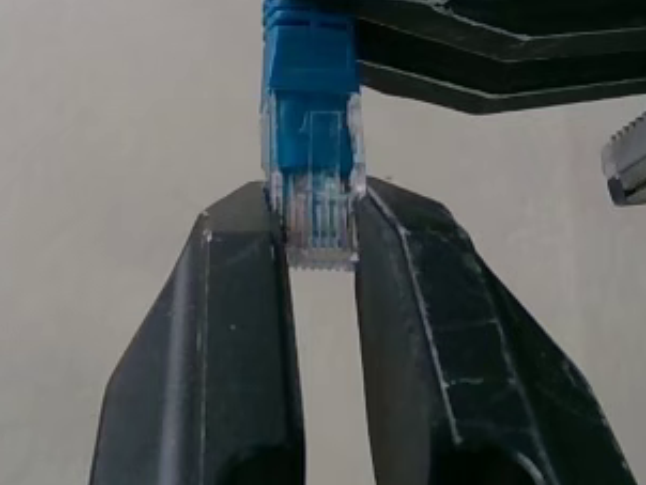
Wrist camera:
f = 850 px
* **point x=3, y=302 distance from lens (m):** 0.187
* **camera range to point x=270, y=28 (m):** 0.096
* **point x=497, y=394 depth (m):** 0.066
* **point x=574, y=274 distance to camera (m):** 0.261
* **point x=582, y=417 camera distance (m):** 0.068
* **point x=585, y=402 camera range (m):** 0.069
